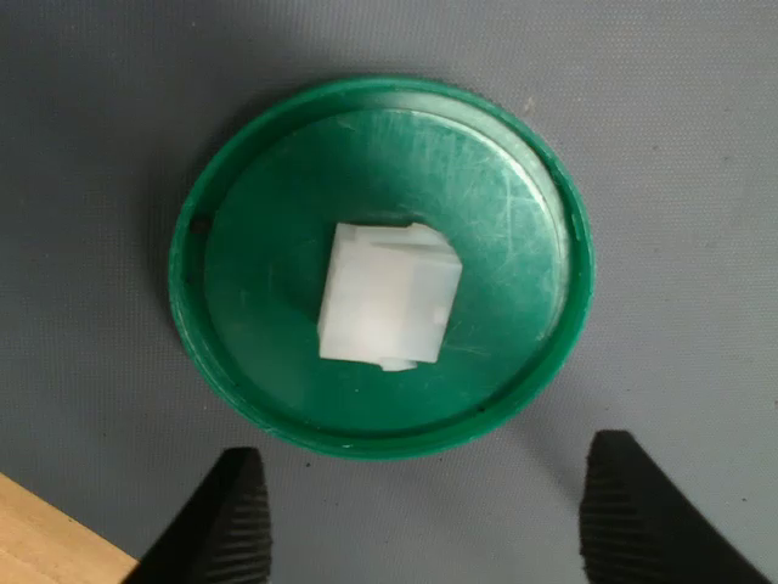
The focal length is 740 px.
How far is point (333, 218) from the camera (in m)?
0.15
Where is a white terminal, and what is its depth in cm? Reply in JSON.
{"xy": [389, 296], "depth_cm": 14.9}
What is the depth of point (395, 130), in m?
0.14
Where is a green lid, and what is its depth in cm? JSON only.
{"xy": [243, 402], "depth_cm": 16.4}
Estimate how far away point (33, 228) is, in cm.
14.9
